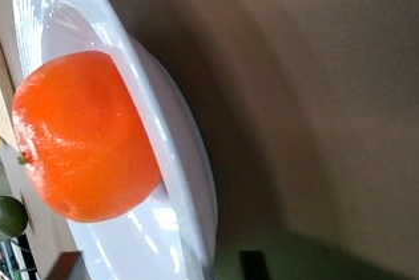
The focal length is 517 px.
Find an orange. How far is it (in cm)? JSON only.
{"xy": [87, 137], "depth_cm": 19.3}
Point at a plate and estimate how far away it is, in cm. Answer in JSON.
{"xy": [52, 20], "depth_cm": 24.8}
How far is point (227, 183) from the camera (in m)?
0.20
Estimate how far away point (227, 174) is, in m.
0.20
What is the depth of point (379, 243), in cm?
13.2
